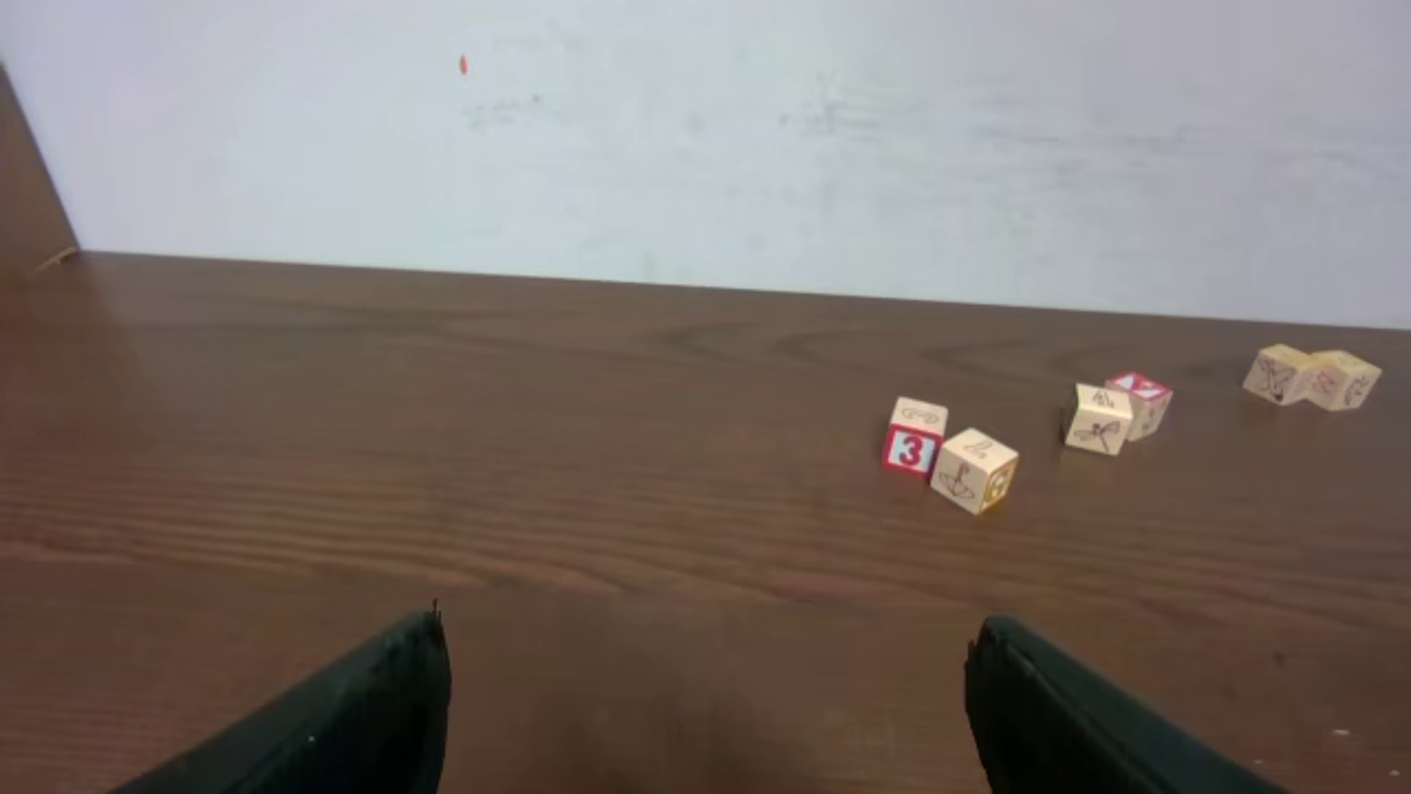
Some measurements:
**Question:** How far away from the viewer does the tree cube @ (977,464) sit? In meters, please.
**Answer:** 0.37 m

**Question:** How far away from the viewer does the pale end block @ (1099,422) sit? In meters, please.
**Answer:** 0.42 m

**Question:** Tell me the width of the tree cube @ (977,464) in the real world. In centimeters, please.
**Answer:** 4 cm

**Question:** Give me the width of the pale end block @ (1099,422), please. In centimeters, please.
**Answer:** 3 cm

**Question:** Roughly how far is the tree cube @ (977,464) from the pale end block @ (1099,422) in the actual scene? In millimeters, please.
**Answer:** 108 mm

